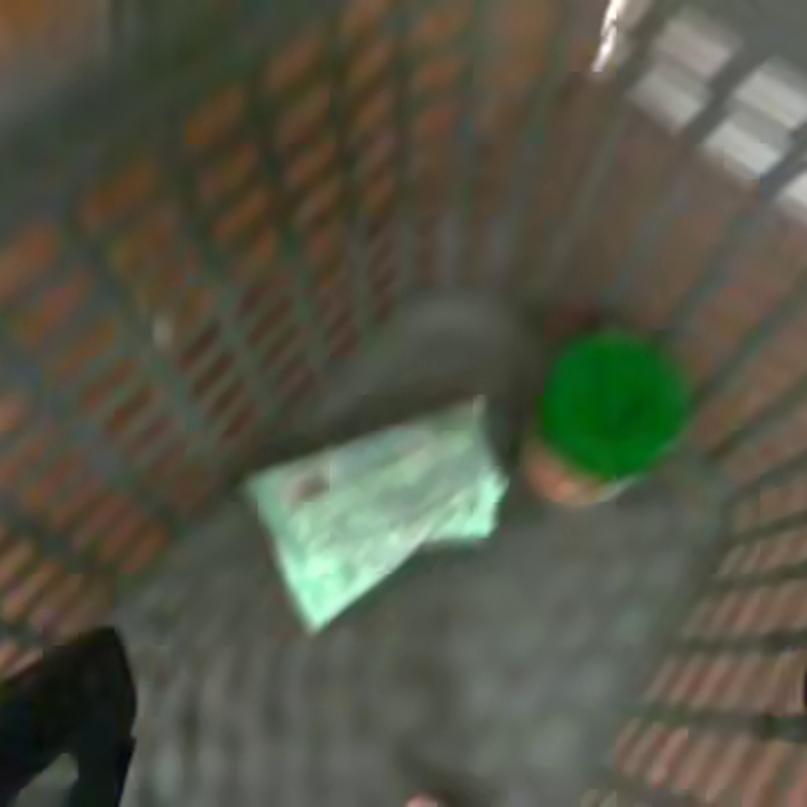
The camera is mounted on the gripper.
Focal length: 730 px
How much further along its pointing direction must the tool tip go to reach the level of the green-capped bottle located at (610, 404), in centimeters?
~25.0 cm.

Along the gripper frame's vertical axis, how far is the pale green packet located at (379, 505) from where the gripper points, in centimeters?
Down 13.1 cm.

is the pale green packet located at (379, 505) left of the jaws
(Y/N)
Y.

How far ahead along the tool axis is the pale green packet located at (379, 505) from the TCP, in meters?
~0.231 m.

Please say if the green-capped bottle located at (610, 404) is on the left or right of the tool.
Right.

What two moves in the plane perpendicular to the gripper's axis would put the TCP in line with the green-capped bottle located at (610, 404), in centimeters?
Right 6.7 cm; down 8.5 cm.

